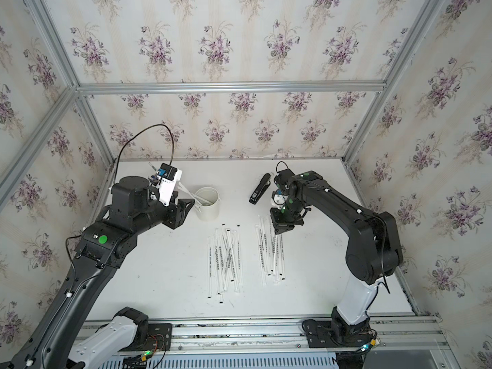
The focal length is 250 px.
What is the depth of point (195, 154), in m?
1.25
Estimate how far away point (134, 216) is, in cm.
48.0
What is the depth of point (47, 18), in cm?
77.2
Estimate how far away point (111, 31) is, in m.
0.83
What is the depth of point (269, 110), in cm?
108.4
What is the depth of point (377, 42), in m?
0.87
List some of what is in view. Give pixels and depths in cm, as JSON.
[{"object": "twelfth wrapped straw", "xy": [216, 229], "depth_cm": 98.6}, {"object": "eleventh wrapped straw", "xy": [238, 237], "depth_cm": 95.7}, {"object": "black stapler", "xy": [262, 186], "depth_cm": 108.5}, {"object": "aluminium mounting rail", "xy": [403, 337], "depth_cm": 75.5}]
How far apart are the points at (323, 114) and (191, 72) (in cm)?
59.9
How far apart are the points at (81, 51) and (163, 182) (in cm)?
67.0
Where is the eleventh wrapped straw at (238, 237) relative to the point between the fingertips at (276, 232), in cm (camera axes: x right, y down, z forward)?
-12.8, 3.5, 7.4
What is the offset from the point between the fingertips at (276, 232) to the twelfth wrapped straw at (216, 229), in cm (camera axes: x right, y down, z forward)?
-21.5, 1.0, 10.4
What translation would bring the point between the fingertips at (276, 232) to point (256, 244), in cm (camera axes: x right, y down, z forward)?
-6.3, 5.8, 6.0
